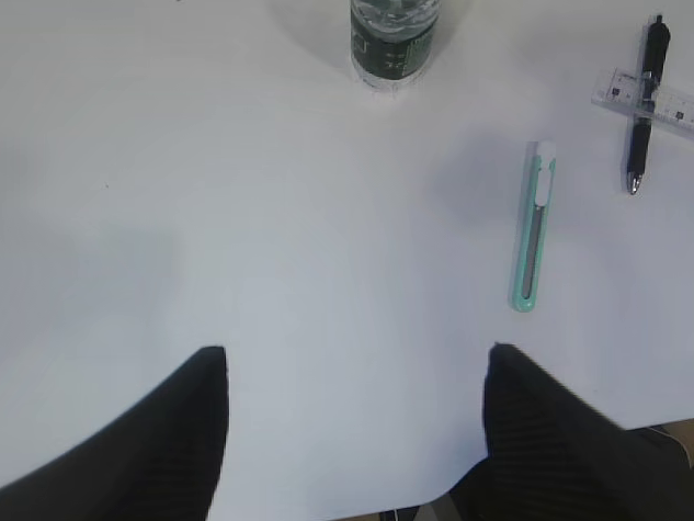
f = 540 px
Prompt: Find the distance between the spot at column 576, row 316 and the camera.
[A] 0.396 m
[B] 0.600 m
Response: A

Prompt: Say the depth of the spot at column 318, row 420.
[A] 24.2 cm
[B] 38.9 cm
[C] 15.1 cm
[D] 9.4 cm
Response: B

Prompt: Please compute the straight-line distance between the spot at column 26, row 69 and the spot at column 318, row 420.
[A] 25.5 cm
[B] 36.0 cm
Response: B

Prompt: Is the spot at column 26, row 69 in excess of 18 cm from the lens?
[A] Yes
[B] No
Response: A

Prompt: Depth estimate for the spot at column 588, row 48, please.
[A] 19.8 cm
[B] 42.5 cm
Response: B

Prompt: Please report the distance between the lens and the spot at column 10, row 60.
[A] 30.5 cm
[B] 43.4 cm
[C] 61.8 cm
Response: B

